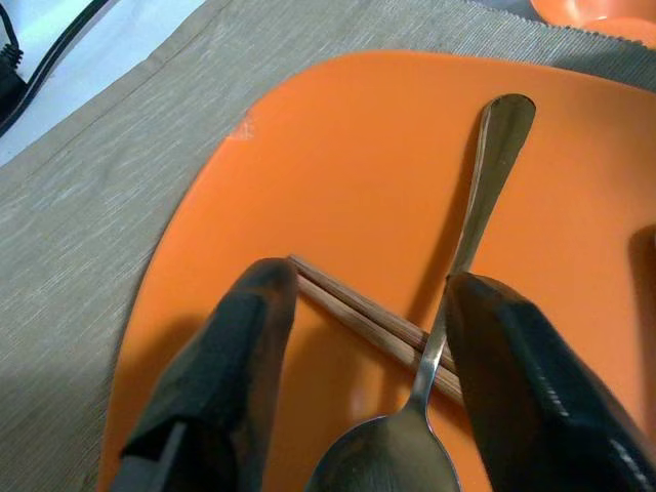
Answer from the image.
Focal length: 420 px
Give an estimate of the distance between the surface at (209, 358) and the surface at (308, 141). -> approx 12.7 cm
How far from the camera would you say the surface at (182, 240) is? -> That's 16.3 cm.
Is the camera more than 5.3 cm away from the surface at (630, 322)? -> Yes.
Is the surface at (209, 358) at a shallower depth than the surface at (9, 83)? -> Yes.
